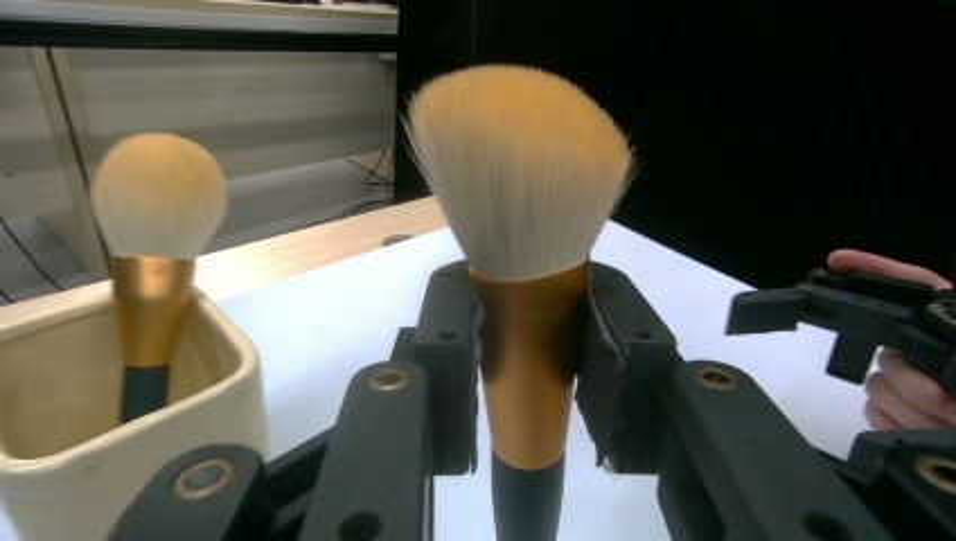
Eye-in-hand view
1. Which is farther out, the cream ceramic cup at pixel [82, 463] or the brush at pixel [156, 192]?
The brush.
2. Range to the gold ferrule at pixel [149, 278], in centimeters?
About 19.7 centimeters.
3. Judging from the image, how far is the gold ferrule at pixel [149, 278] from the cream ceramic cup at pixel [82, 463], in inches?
About 3.0 inches.
